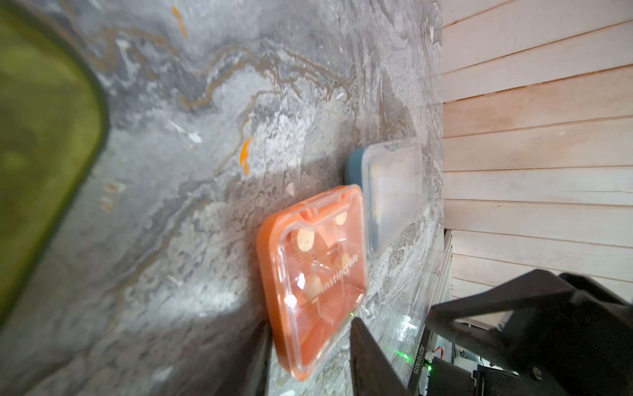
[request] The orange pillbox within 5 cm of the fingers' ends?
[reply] yes
